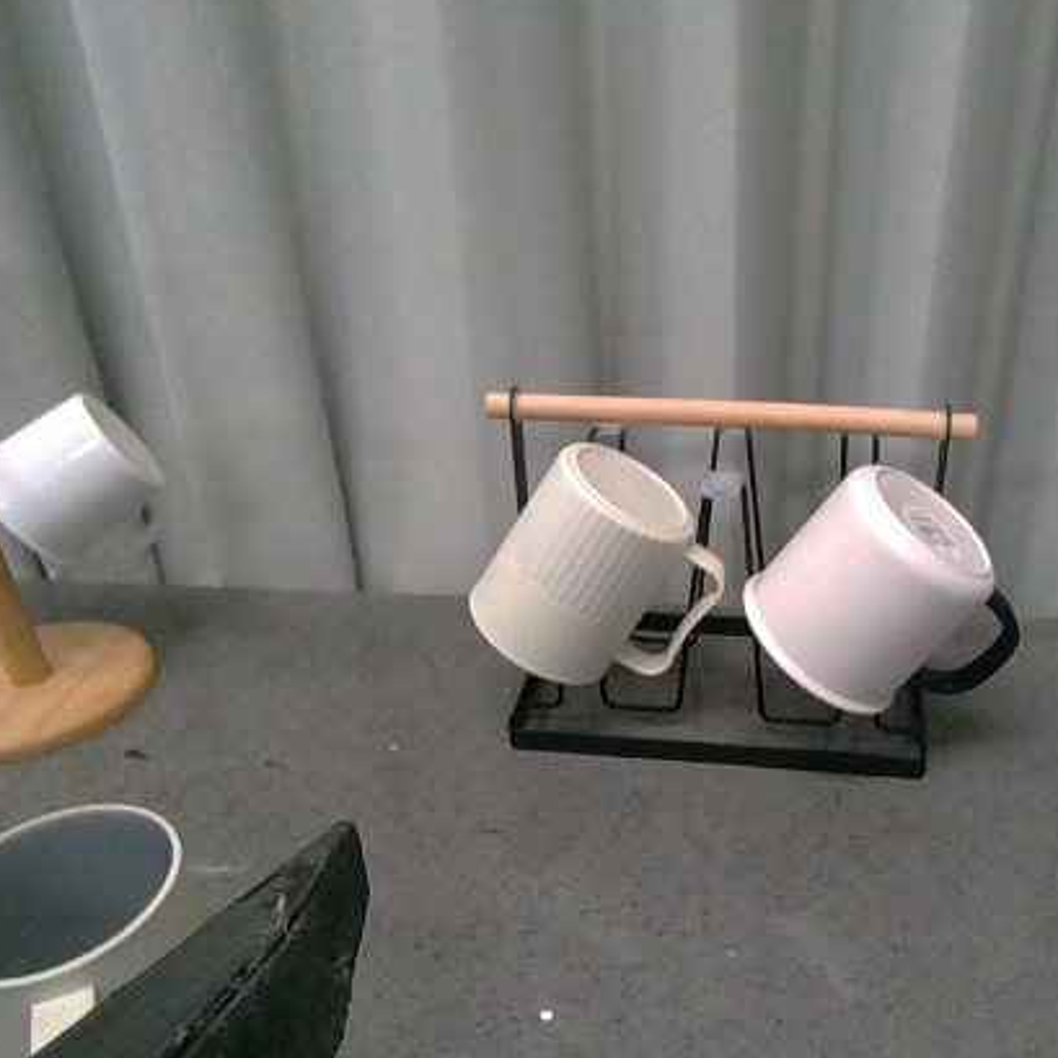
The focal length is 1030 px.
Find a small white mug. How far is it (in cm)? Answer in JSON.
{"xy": [71, 482], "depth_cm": 53.0}
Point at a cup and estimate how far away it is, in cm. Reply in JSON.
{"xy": [598, 539], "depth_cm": 47.2}
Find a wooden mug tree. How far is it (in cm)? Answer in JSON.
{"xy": [37, 689], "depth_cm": 59.4}
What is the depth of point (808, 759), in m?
0.544
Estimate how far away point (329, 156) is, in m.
0.580
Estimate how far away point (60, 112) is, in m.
0.575
